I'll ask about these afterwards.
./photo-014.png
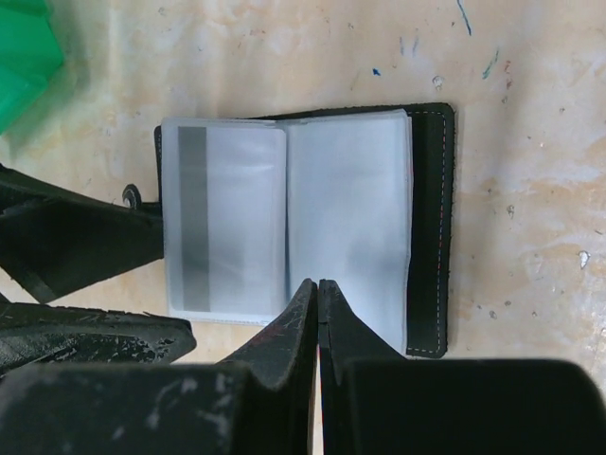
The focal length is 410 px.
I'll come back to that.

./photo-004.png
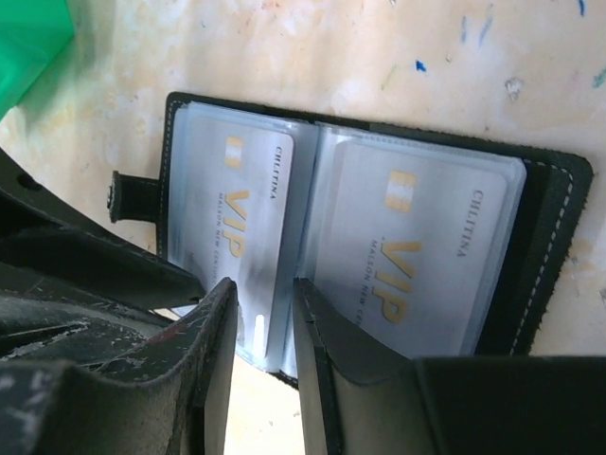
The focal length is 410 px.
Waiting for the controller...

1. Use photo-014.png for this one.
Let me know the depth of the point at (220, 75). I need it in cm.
It's roughly 20.4 cm from the lens.
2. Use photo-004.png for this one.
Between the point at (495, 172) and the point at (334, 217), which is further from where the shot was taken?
The point at (334, 217) is farther.
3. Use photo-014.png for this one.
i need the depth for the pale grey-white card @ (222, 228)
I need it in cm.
About 18.7 cm from the camera.
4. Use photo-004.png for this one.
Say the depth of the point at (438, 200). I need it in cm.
That's 11.5 cm.
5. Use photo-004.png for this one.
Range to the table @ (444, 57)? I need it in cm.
11.6 cm, roughly.
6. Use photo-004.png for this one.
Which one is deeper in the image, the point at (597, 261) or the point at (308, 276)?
The point at (308, 276) is more distant.
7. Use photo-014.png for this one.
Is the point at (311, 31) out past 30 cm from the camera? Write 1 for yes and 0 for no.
0
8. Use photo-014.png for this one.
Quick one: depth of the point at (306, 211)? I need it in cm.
Approximately 18.1 cm.
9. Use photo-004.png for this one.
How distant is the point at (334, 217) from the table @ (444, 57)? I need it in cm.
About 5.6 cm.
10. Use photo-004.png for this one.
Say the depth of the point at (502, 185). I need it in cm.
I'd estimate 10.5 cm.
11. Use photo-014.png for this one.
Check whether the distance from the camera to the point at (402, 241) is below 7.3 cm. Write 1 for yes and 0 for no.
0
